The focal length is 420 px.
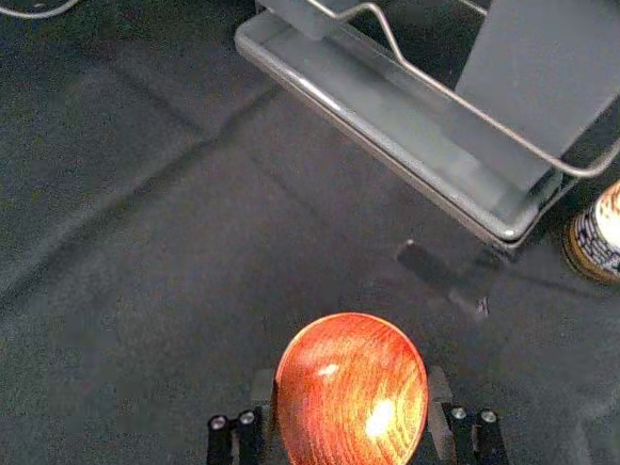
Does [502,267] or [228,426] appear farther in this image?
[502,267]

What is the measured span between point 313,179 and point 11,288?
187 millimetres

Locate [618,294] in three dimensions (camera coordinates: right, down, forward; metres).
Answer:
(0.182, 0.037, 0.241)

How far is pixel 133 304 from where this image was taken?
23.8 centimetres

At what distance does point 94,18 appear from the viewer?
32.3 centimetres

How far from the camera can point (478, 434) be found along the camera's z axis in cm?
12.9

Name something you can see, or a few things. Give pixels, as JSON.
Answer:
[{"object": "bowl", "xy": [349, 370]}]

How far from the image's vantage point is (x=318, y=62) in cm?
30.0

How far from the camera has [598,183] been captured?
27.2 cm

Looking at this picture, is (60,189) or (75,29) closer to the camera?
(60,189)

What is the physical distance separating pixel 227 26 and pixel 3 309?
0.245m

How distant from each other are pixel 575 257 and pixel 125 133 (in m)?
0.294

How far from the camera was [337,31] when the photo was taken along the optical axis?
30.7 cm

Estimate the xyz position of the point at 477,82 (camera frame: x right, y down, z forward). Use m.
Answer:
(0.078, -0.070, 0.192)

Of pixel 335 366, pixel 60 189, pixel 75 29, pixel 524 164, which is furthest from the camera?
pixel 75 29

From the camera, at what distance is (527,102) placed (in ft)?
0.588

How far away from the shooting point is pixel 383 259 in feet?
0.819

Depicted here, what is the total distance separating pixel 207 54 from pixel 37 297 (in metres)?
0.199
